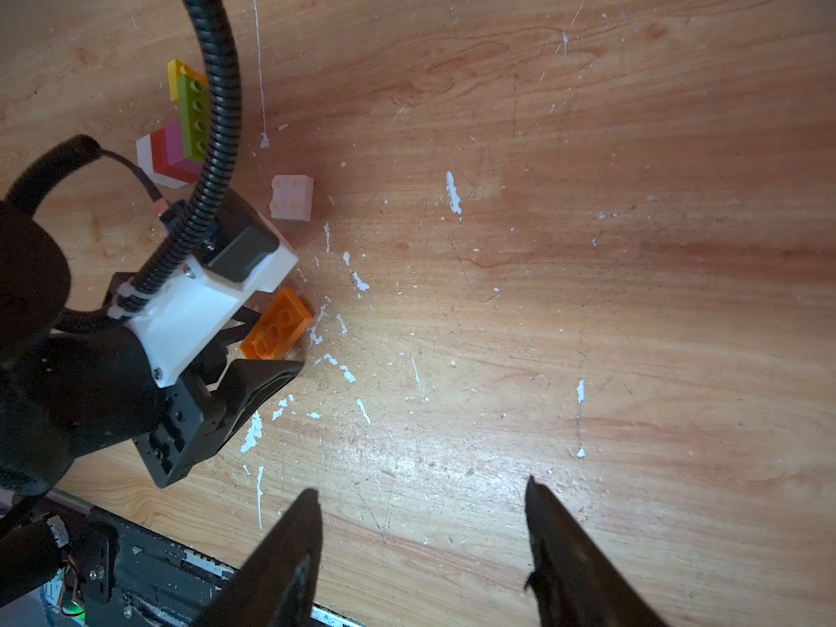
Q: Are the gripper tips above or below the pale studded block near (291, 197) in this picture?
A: below
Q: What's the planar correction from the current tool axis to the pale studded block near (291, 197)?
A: 10.8 cm to the left / 3.5 cm up
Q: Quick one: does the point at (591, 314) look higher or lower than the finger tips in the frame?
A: higher
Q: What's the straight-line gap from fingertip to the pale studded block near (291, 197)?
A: 24.9 cm
